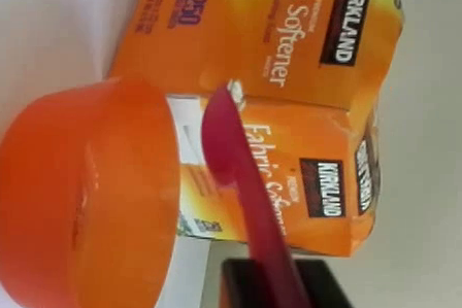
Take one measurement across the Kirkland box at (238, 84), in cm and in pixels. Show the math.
True size ≈ 13.3 cm
Opposite edges: (114, 67), (376, 103)
Size in pixels = √((376 − 114)² + (103 − 67)²) = 264 px
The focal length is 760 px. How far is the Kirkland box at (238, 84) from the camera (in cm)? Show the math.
Depth = focal length × true size / size in pixels = 760 × 13.3 / 264 = 38.3 cm
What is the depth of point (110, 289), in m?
0.369
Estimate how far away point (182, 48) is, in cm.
38.7
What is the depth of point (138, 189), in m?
0.375
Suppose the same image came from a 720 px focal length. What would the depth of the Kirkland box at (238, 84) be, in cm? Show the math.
Depth = focal length × true size / size in pixels = 720 × 13.3 / 264 = 36.3 cm
